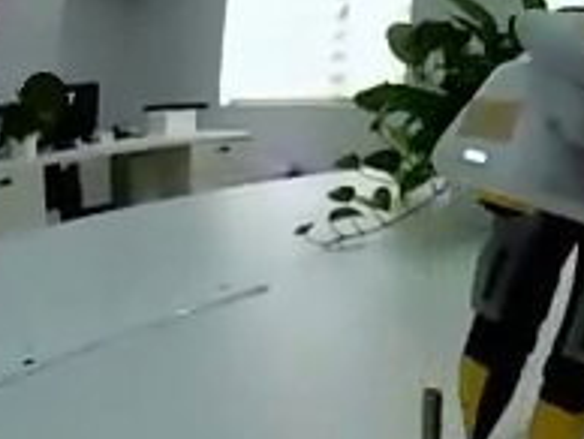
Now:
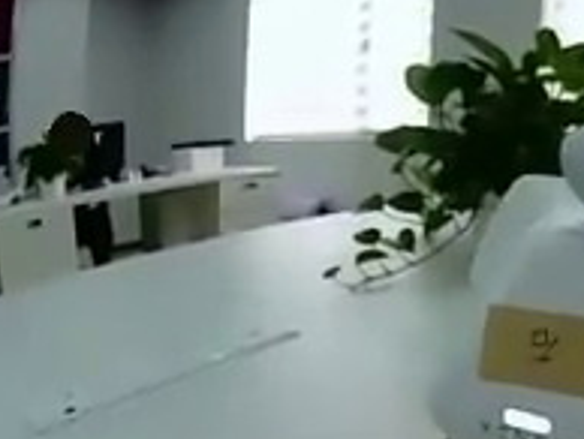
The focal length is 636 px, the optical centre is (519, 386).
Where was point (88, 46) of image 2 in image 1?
[66, 6]
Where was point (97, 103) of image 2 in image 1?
[72, 64]
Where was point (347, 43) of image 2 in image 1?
[326, 9]
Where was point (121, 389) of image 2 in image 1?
[83, 341]
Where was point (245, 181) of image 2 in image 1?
[217, 145]
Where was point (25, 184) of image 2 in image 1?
out of view
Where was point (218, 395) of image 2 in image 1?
[182, 348]
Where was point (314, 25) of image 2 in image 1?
out of view
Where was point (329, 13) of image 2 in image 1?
out of view
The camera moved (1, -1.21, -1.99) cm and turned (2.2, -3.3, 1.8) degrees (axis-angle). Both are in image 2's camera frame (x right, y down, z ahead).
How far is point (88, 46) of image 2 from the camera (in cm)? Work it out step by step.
Same point in image 1: (66, 6)
Lens distortion: too large to triangulate
Depth by eye ~ 388.4 cm
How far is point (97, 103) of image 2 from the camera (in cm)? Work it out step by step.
Same point in image 1: (72, 64)
Lens distortion: too large to triangulate
Depth by eye ~ 417.1 cm
